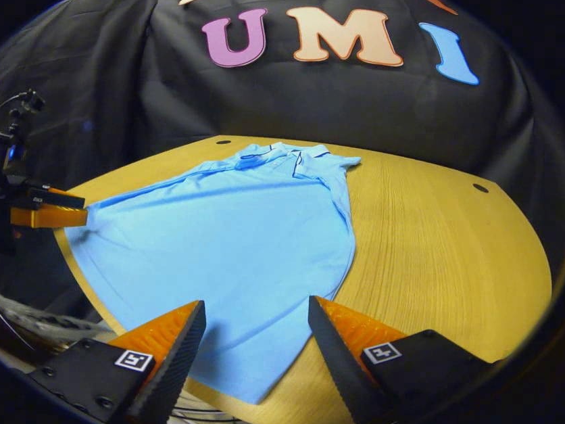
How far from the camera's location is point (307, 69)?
581mm

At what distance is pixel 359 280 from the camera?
7.93 inches

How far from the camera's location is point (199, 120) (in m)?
0.810

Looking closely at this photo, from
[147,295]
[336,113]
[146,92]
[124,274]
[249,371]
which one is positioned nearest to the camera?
[249,371]

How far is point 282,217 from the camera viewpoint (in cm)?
30.0

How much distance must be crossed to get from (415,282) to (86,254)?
42.9 centimetres

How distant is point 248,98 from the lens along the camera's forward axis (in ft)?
2.316

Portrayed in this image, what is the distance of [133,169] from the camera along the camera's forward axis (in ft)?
1.641

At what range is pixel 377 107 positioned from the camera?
0.581m

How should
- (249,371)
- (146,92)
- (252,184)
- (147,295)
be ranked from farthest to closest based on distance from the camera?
(146,92) > (252,184) > (147,295) > (249,371)

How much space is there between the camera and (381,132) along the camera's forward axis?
0.625 meters

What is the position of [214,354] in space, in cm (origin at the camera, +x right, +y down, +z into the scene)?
(-4.7, 12.4, 12.6)

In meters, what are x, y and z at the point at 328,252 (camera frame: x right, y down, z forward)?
(0.053, 0.052, 0.239)

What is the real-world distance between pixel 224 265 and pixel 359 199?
25.2 cm

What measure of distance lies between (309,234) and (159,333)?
21.0 cm

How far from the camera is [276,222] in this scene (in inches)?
11.43

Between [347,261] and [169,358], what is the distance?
0.651 ft

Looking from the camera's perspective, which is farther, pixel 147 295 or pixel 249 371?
pixel 147 295

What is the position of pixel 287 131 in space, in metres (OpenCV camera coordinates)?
(0.026, -0.332, 0.746)

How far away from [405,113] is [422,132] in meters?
0.088

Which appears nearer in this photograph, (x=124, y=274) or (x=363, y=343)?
(x=363, y=343)

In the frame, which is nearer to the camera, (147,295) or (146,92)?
(147,295)

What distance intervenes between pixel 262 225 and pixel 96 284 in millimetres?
235
